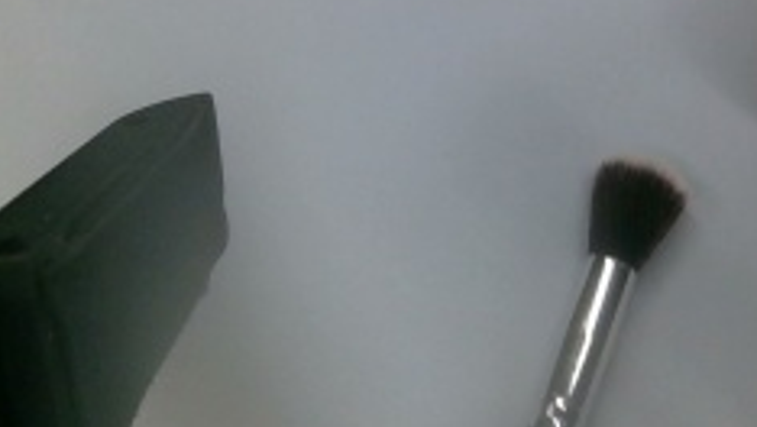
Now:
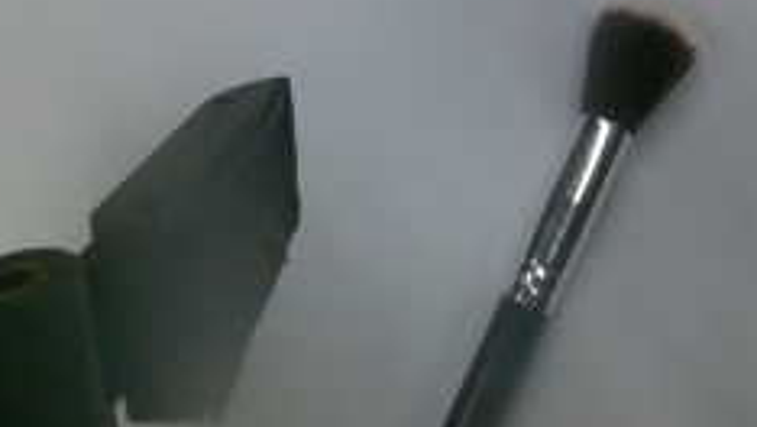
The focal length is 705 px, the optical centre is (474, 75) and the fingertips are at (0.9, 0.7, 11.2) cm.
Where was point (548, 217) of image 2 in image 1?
[565, 348]
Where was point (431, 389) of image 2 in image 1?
out of view
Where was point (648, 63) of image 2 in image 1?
[645, 205]
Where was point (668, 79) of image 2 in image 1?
[663, 221]
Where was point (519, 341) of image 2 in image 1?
out of view
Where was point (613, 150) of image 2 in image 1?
[620, 283]
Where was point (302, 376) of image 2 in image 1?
out of view
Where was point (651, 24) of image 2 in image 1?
[645, 172]
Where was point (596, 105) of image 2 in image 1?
[603, 244]
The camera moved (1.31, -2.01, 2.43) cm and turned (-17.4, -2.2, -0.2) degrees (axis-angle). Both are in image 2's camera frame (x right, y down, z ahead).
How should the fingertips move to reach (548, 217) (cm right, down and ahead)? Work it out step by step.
Match in image 1: (565, 348)
Lens distortion: small
With the camera's turn undone = (565, 348) rotated by (17.4, 2.2, 0.2) degrees = (585, 123)
Parallax in y = 123 - 217 = -94 px
Pixels from centre = 123 - 75 = 48 px
Depth = (focal length * move down - pixels from centre * move ahead) / parallax = (705 * (-2.01) - 48 * 2.43) / (-94) = (-1417.05 - 116.64) / (-94) = -1533.69 / (-94) = 16.3 cm
Right of the camera = (x - centre x) * depth / focal length = (548 - 474) * 16.3 / 705 = 1.7 cm
Down from the camera = (y - centre y) * depth / focal length = (217 - 75) * 16.3 / 705 = 3.3 cm
Offset = (right, down, depth) - fingertips = (1.7, 3.3, 16.3) - (0.9, 0.7, 11.2) = (0.8, 2.6, 5.1) cm
Between the fingers? no
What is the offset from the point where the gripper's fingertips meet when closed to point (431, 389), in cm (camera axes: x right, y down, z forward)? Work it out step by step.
Match in image 1: out of view, so can't triangulate
Estimated depth: about 16.7 cm
Right of the camera = (x - centre x) * depth / focal length = (431 - 474) * 16.7 / 705 = -1.0 cm
Down from the camera = (y - centre y) * depth / focal length = (389 - 75) * 16.7 / 705 = 7.4 cm
Offset = (right, down, depth) - fingertips = (-1.0, 7.4, 16.7) - (0.9, 0.7, 11.2) = (-1.9, 6.7, 5.5) cm
Between the fingers? no
